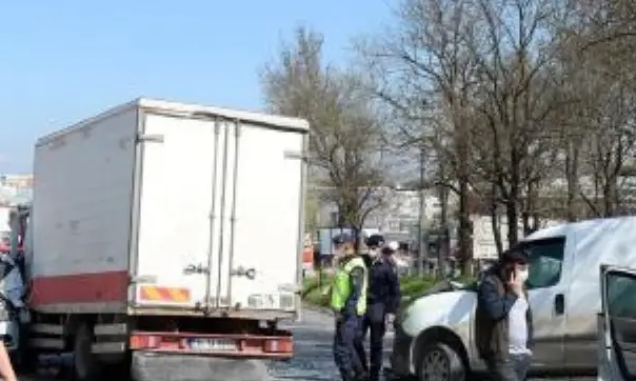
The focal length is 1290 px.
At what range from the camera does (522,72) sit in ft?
115

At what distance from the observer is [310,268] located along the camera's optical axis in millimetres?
59398

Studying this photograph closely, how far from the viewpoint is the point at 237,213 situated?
49.0ft

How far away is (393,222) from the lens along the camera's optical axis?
66.5 m

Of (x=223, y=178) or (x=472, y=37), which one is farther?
(x=472, y=37)

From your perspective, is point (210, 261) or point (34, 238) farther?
point (34, 238)

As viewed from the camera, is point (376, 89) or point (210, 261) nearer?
point (210, 261)

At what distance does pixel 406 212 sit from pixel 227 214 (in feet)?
170

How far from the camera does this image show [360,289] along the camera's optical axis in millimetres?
15128

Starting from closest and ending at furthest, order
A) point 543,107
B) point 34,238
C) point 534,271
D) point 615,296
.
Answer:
point 615,296, point 534,271, point 34,238, point 543,107

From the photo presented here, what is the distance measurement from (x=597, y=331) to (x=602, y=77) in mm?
18417

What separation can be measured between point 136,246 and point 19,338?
14.7ft

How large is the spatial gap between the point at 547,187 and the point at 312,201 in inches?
890

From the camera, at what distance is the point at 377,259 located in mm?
15663

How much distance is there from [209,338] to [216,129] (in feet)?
7.91

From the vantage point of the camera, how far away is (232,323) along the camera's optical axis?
15.1 m

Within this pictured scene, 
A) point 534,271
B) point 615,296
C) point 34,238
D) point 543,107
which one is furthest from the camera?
point 543,107

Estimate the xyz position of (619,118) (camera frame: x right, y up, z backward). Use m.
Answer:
(7.92, 1.89, -33.59)

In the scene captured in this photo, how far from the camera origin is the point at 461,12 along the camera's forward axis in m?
36.6

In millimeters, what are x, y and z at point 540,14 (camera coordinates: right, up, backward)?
(6126, 4849, -35324)

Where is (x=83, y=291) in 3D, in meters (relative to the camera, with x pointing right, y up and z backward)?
(-2.84, -1.22, -15.68)

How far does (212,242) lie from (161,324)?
1120 millimetres

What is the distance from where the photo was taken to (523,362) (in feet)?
35.3
